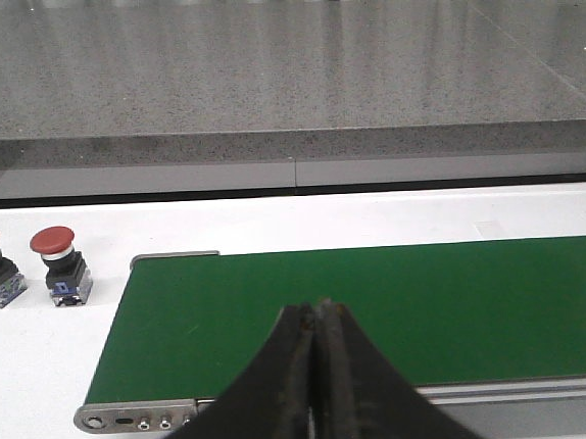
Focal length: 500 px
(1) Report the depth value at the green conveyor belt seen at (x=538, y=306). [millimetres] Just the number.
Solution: 398
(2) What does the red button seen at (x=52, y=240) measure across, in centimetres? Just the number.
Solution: 3.7
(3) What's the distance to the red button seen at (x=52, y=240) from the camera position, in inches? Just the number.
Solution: 18.6
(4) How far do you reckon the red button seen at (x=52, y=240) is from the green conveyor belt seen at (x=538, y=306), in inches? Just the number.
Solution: 17.0
